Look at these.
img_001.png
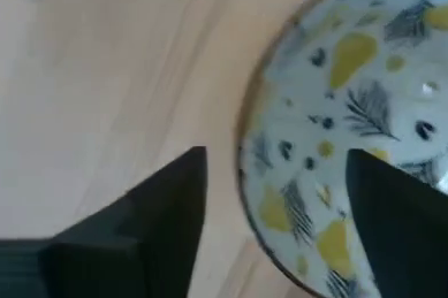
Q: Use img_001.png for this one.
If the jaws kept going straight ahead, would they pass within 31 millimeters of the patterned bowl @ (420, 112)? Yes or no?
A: no
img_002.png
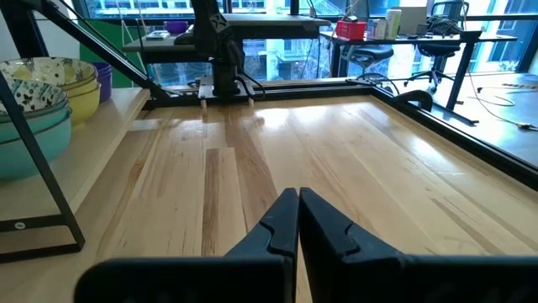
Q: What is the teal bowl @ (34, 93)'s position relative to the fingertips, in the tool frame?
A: 285 millimeters to the left, 12 millimeters up and 220 millimeters forward to reach the teal bowl @ (34, 93).
